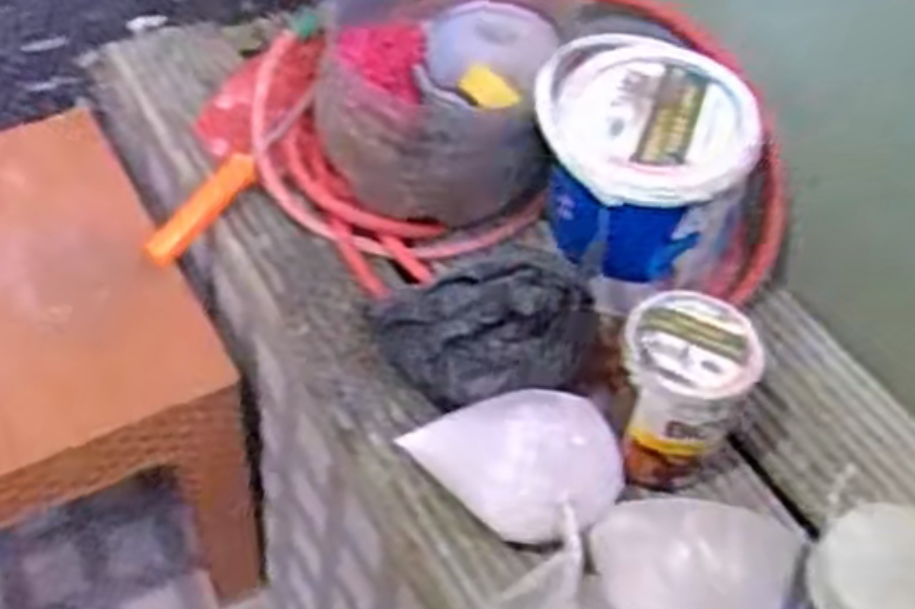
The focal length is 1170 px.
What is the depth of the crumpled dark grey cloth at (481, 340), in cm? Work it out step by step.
Opposite edges: (376, 343), (594, 303)
True size: about 19.0 cm
Size in pixels = sqrt((594 - 376)^2 + (343 - 303)^2) = 222 px
Distance = focal length * true size / size in pixels = 1170 * 19.0 / 222 = 100.1 cm
